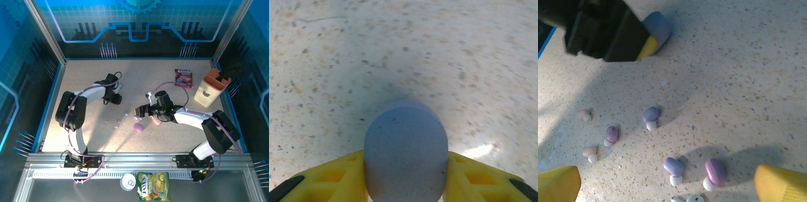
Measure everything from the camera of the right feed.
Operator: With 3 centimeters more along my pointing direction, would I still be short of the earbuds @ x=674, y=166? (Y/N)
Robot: Y
